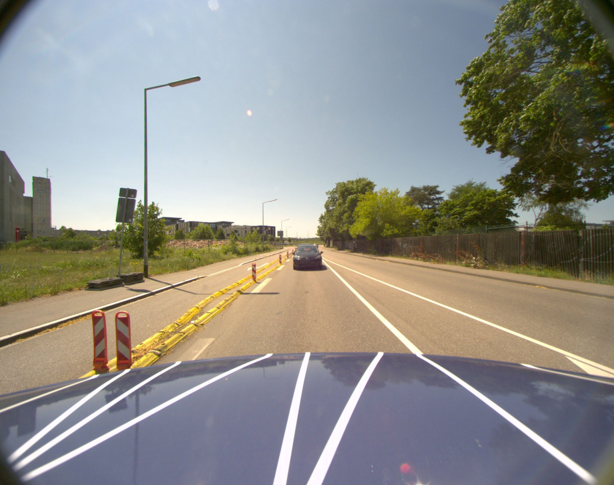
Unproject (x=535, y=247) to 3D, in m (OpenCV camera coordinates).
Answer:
(10.46, 0.12, 9.94)

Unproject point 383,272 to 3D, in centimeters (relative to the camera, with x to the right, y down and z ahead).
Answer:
(433, 156, 1233)

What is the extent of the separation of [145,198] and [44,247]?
55127 millimetres

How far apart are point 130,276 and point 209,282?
10.8 feet

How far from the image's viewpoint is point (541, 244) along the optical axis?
9643 mm

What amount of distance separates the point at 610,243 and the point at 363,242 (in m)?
25.2

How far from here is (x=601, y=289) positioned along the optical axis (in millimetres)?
7219

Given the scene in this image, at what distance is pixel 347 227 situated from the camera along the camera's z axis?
32817 millimetres

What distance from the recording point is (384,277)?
10.1 m

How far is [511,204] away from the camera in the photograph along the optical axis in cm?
5484

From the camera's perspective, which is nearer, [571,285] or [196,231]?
[571,285]

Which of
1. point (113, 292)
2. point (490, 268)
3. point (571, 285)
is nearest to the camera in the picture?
point (113, 292)

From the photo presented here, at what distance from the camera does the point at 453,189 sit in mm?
65864

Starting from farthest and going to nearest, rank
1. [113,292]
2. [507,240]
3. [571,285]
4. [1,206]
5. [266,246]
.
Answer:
[1,206] → [266,246] → [507,240] → [571,285] → [113,292]

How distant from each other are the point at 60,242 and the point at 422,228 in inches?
3389

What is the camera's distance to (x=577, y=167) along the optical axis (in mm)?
14563

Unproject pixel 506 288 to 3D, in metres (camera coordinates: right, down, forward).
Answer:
(7.36, 1.61, 7.99)

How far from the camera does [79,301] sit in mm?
6112

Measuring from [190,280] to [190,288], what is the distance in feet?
4.81

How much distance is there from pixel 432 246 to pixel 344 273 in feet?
32.3

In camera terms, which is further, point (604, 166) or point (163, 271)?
point (604, 166)

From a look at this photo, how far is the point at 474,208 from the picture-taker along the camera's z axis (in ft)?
185

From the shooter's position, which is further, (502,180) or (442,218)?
(442,218)
